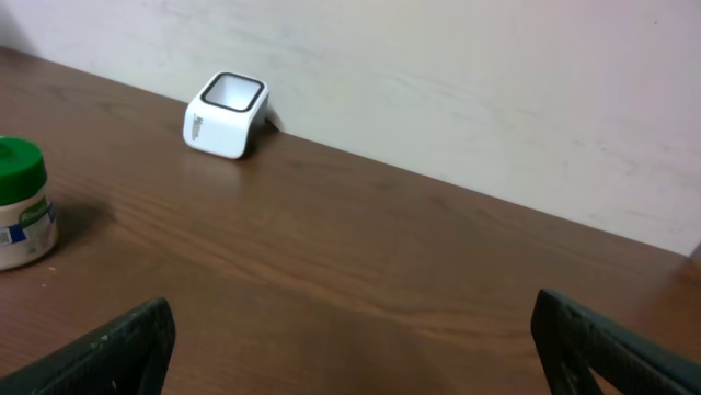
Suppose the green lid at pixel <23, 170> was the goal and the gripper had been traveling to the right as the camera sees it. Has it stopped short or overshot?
Overshot.
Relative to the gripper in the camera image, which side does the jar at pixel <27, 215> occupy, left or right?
Left.
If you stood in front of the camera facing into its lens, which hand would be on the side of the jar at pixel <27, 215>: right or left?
Right.
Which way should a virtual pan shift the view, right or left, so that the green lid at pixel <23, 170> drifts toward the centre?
Left.
